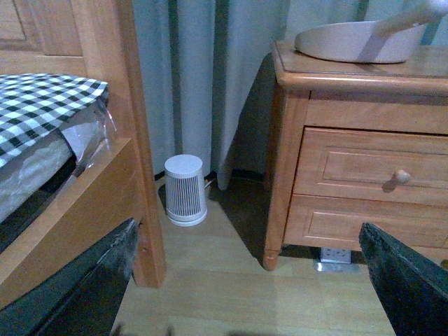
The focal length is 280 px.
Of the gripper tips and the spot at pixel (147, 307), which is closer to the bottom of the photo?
the spot at pixel (147, 307)

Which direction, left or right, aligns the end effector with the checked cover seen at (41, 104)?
left

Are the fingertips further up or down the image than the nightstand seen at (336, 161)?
down

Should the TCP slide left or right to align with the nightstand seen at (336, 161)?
right

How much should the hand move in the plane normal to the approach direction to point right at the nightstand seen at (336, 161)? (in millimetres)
right by 191mm / down by 160mm

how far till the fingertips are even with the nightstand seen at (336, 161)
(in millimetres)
356mm

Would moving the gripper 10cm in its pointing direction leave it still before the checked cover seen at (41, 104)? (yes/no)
yes

